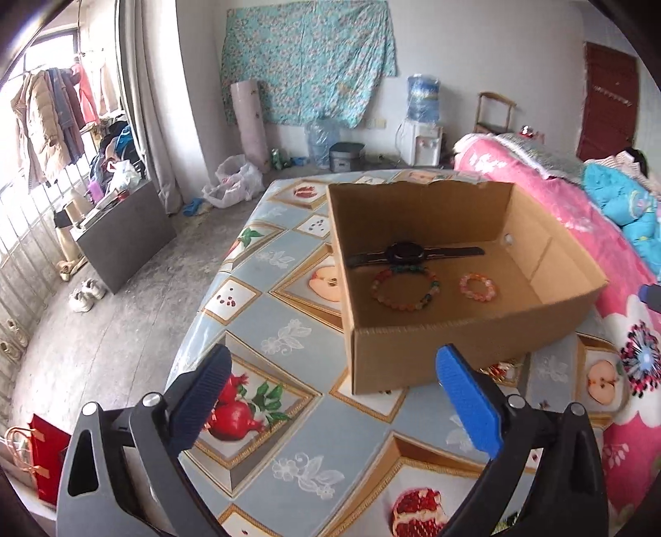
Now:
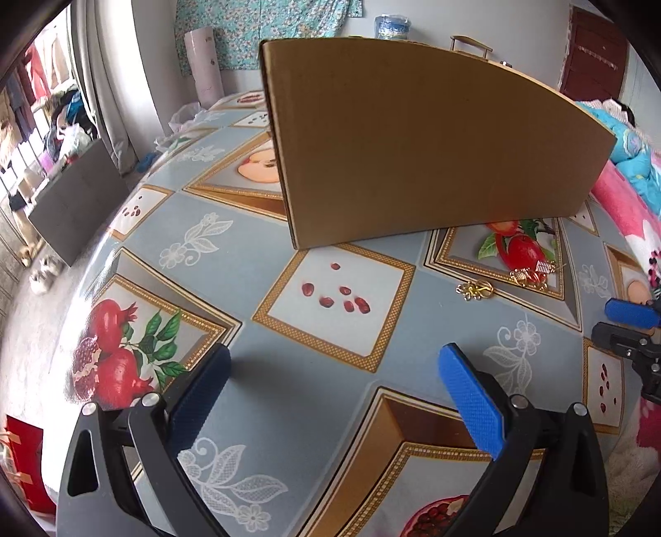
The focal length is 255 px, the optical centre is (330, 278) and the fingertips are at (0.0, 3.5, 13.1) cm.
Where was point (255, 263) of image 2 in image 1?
[328, 360]
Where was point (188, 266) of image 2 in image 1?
[284, 355]
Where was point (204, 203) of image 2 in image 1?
[287, 309]
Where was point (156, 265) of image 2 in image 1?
[259, 350]
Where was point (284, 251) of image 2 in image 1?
[344, 354]
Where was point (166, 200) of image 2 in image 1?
[256, 298]
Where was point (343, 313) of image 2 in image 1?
[376, 393]
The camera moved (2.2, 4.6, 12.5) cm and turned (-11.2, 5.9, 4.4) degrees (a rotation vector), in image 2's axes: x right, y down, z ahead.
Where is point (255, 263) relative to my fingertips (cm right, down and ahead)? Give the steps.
In image 1: (328, 360)
Lens distortion: too large to triangulate
Estimated depth: about 15.5 cm
Right of the camera = (x - centre x) * depth / focal length = (255 - 330) * 15.5 / 255 = -4.6 cm
Down from the camera = (y - centre y) * depth / focal length = (263 - 278) * 15.5 / 255 = -0.9 cm
From the fingertips = (right, down, depth) - fingertips = (-4.6, -0.9, 15.5) - (0.0, 3.5, 13.1) = (-4.6, -4.4, 2.4) cm
Would closing now pinch that exact spot? no
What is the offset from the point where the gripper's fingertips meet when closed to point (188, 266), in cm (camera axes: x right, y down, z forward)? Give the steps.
In image 1: (284, 355)
Lens distortion: too large to triangulate
Estimated depth: about 15.4 cm
Right of the camera: about -9.6 cm
Down from the camera: about -0.8 cm
From the fingertips = (right, down, depth) - fingertips = (-9.6, -0.8, 15.4) - (0.0, 3.5, 13.1) = (-9.6, -4.3, 2.3) cm
Would closing now pinch that exact spot? no
